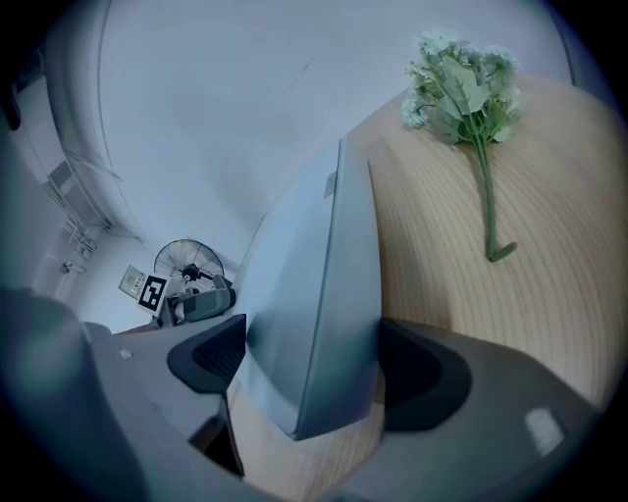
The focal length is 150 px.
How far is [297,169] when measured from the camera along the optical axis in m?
0.54

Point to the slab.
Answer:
[314,283]

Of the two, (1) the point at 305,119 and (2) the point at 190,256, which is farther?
(2) the point at 190,256

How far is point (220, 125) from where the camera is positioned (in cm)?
41.6

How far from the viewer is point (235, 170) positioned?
1.915ft

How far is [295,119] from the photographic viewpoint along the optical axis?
15.37 inches

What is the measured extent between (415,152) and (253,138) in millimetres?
557

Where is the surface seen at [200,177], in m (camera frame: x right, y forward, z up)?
(-0.599, 0.638, 0.374)

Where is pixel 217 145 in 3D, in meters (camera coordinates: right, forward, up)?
(-0.404, 0.489, 0.433)

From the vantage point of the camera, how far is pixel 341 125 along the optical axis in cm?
38.7

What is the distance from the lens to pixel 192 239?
1.21 meters

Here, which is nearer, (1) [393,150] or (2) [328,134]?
(1) [393,150]

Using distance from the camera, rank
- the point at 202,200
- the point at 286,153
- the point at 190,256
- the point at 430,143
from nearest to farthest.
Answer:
the point at 430,143
the point at 286,153
the point at 202,200
the point at 190,256

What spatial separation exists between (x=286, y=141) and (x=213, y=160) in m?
0.37

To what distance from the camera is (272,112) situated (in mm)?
378

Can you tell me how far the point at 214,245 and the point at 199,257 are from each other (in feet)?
1.76

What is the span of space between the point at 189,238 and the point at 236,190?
3.266 feet

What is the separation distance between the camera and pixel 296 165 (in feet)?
1.74
